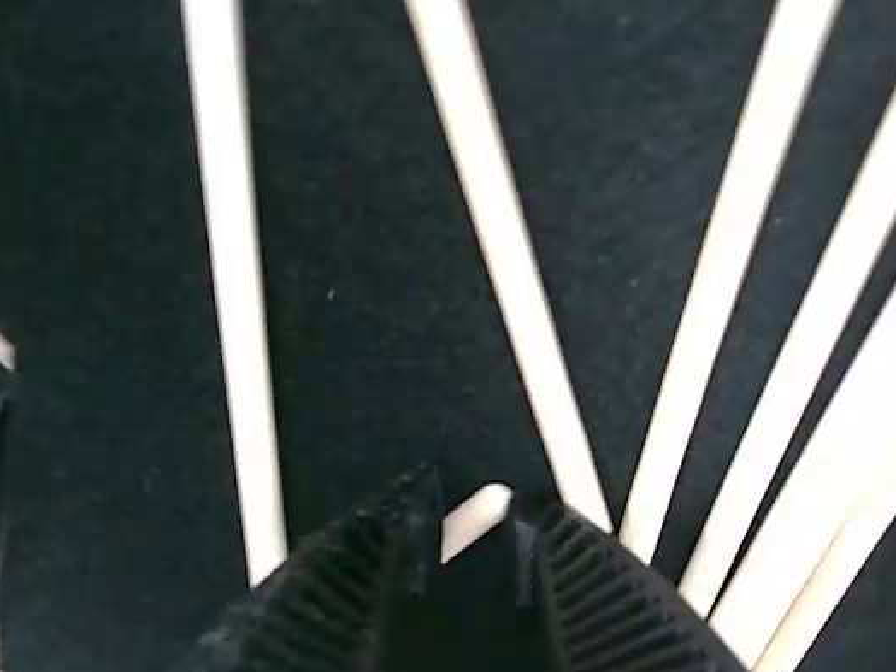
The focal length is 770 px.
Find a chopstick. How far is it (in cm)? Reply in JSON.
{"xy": [477, 515], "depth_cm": 12.1}
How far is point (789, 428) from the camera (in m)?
0.112
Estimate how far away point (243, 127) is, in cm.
10.2
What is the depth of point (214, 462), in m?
0.121
